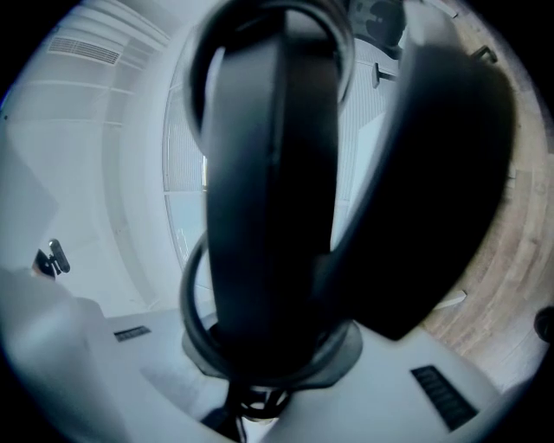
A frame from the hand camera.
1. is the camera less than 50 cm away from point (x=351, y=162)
No.
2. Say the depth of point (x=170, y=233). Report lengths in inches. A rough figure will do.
Around 44 in.
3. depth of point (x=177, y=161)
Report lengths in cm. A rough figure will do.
89 cm from the camera.
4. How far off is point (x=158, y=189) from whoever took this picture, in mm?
991 mm or so.
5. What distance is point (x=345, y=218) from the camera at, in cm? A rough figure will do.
81 cm.
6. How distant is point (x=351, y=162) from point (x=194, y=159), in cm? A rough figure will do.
My estimate is 112 cm.
